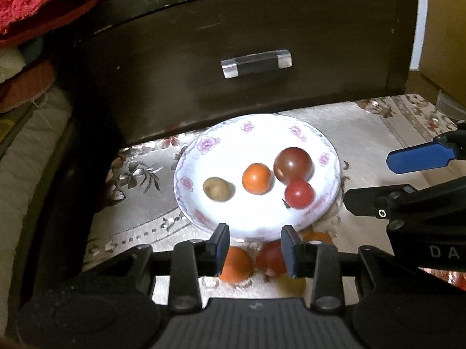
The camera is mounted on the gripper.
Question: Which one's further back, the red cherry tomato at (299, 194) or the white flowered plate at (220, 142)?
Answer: The white flowered plate is deeper.

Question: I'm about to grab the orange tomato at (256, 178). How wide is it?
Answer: 0.033 metres, roughly.

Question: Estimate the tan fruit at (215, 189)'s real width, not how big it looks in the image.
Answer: My estimate is 0.035 metres.

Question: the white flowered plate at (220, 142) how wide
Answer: I'd estimate 0.180 metres.

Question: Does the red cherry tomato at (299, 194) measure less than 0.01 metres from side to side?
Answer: No

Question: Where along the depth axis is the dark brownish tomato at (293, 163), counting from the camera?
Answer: Looks like 0.247 metres.

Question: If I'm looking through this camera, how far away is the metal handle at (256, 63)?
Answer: I'd estimate 0.290 metres.

